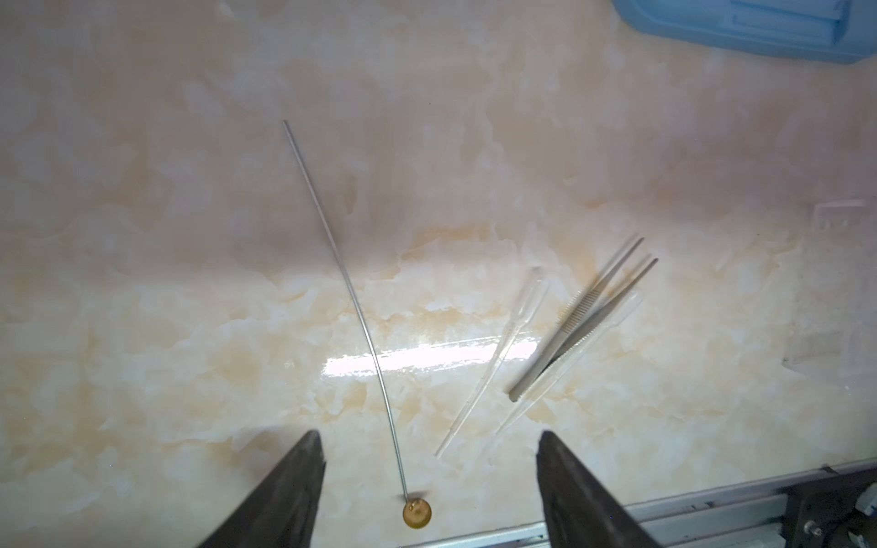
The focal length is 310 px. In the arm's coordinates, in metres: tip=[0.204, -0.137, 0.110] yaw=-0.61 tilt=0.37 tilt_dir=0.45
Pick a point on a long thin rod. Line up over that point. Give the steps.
Long thin rod: pixel (351, 293)
Going straight down, the gripper lands at: (394, 332)
Offset right in the picture ≈ -0.026 m
Offset up in the picture ≈ 0.025 m
Picture right, in the arm's axes = (cos(yaw), sin(yaw)) = (cos(-0.61), sin(-0.61)) = (0.820, -0.573)
Picture up, in the arm's axes = (-sin(yaw), cos(yaw)) = (0.573, 0.820)
Move = offset right × picture right + offset up × picture up = -0.026 × (0.820, -0.573) + 0.025 × (0.573, 0.820) = (-0.007, 0.035) m
Target = tip + move = (0.204, -0.137) + (-0.007, 0.035) = (0.197, -0.102) m
Distance to move = √((-0.007)² + 0.035²) = 0.036 m
Lined up already (within 0.02 m)? 0.036 ≥ 0.02, so no
